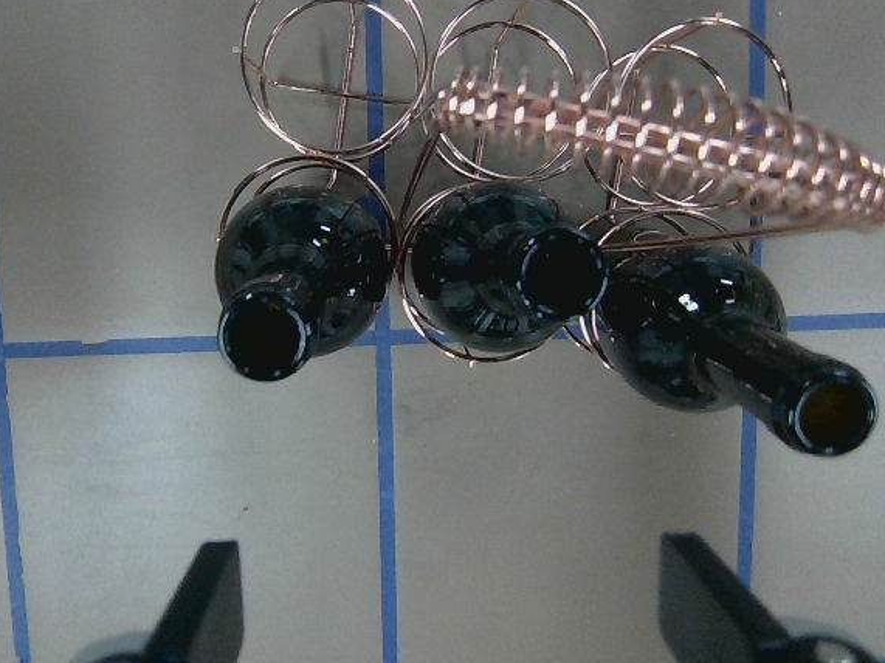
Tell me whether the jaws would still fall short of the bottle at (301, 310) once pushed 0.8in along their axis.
yes
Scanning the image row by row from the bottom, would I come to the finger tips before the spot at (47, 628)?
No.
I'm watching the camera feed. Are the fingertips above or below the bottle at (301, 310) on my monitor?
In the picture, the fingertips are below the bottle at (301, 310).
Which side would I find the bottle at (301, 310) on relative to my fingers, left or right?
Looks like left.
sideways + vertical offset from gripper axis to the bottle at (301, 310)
Move 1.4in to the left and 2.0in up.
